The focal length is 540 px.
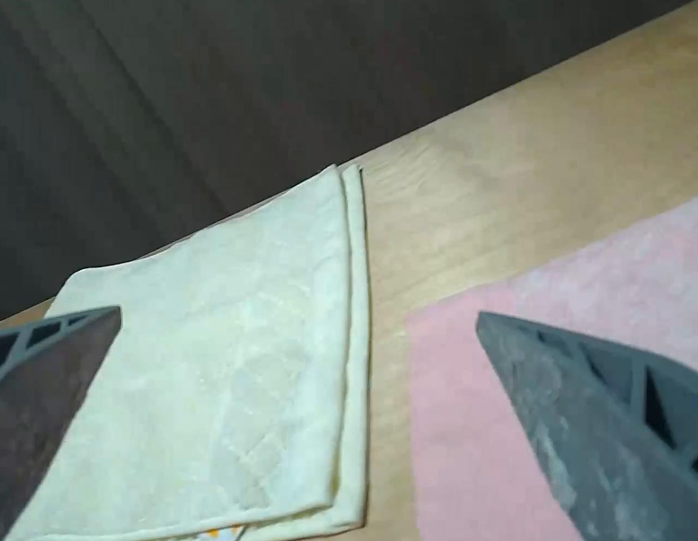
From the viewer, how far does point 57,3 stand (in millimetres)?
916

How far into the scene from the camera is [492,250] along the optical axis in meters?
0.307

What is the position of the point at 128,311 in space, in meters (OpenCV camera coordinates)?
(-0.190, 0.040, 0.459)

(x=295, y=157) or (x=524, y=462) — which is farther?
(x=295, y=157)

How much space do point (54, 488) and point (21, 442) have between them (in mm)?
289

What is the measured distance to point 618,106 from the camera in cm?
34.6

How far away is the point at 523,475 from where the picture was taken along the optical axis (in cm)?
20.2

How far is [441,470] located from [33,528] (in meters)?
0.238

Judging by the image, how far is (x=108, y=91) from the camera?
102.3cm

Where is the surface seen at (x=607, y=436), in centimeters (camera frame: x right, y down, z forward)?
(3.6, 2.4, 7.7)

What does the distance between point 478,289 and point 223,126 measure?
90.0 centimetres

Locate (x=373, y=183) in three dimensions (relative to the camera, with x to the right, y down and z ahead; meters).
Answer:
(0.022, -0.069, 0.439)

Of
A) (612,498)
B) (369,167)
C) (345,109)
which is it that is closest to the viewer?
(612,498)

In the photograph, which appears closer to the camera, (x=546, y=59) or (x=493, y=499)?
(x=493, y=499)

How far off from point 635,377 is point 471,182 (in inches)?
11.80

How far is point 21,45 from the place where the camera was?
3.162 feet

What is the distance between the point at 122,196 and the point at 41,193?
210 millimetres

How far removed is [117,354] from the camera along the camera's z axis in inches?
16.15

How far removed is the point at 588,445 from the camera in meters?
0.082

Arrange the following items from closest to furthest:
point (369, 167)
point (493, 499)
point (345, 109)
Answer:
point (493, 499) → point (369, 167) → point (345, 109)

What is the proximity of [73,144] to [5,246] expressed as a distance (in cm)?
39.6

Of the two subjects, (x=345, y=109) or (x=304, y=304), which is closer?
(x=304, y=304)

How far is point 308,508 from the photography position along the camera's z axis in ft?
0.771
